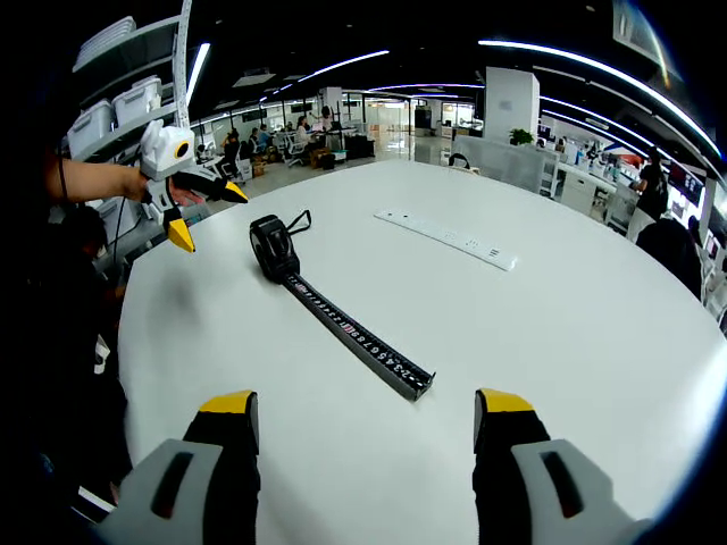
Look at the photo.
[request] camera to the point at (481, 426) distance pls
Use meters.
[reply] 0.082 meters, roughly.
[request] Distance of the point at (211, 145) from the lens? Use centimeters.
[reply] Its depth is about 436.9 centimeters.
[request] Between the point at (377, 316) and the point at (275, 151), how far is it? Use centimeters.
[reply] Roughly 604.0 centimeters in a straight line.
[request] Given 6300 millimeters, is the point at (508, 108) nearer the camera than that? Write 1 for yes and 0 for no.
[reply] 1
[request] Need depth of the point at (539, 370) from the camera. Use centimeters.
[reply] It's about 19.3 centimeters away.
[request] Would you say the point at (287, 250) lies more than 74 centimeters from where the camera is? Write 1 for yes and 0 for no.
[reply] 0
